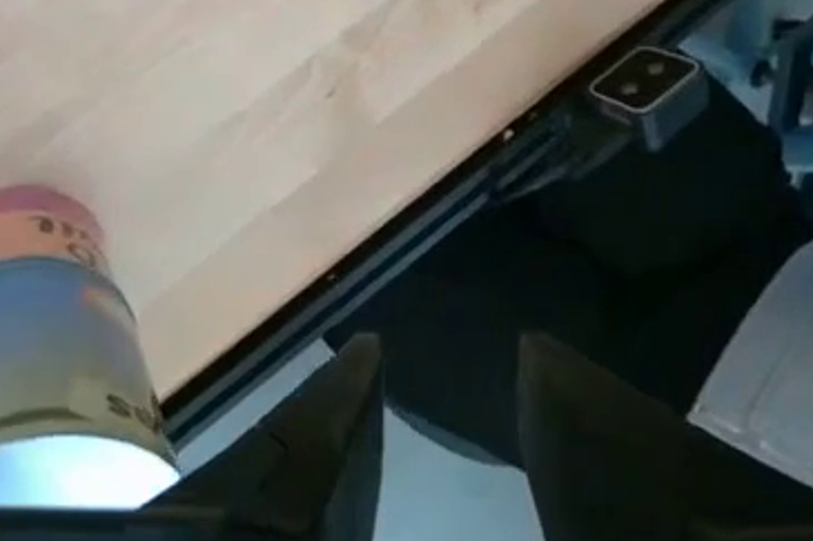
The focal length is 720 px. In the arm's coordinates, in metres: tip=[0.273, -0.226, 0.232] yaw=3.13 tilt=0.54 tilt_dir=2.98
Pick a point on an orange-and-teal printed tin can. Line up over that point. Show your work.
Orange-and-teal printed tin can: at (30, 417)
Going straight down, the gripper lands at: (115, 77)
Gap right in the image ≈ -0.058 m
Gap up in the image ≈ -0.041 m
Image right, in the arm's axes = (cos(yaw), sin(yaw)) = (cos(3.13), sin(3.13)) = (-1.000, 0.012)
Image up, in the arm's axes = (-sin(yaw), cos(yaw)) = (-0.012, -1.000)
Move = gap right × image right + gap up × image up = -0.058 × (-1.000, 0.012) + (-0.041) × (-0.012, -1.000) = (0.058, 0.040) m
Target = tip + move = (0.273, -0.226) + (0.058, 0.040) = (0.331, -0.186) m
Length of the move = √(0.058² + 0.040²) = 0.070 m
Already lined up (within 0.02 m)? 0.070 ≥ 0.02, so no
